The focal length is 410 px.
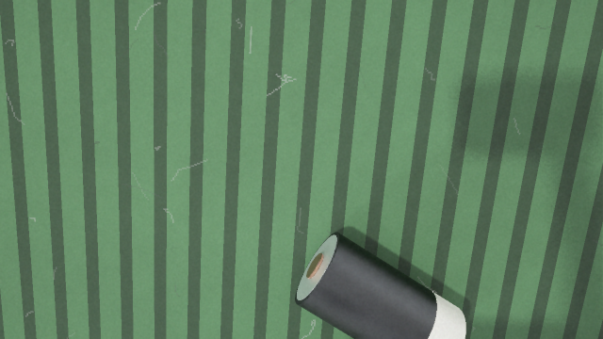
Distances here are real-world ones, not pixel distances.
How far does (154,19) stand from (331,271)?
121 millimetres

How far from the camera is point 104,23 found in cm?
16.5

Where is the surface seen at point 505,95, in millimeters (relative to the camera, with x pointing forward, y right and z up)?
(166, 82, 30)

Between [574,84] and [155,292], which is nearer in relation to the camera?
[574,84]

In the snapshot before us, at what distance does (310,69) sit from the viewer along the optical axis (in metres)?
0.166

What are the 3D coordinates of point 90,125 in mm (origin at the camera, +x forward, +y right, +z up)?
(174, -89, 19)

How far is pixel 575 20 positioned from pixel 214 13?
0.463 ft

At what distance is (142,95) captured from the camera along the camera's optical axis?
0.171 m

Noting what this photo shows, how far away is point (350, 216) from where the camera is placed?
179 mm

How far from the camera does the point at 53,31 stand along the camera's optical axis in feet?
0.547

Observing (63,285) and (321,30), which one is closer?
(321,30)

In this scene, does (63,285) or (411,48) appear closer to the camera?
(411,48)

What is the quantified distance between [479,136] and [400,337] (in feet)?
0.283

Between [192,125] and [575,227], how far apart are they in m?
0.169

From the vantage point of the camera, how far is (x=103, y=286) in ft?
0.622

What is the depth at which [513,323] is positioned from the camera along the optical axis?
0.612 feet

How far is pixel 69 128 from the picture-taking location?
17.5cm
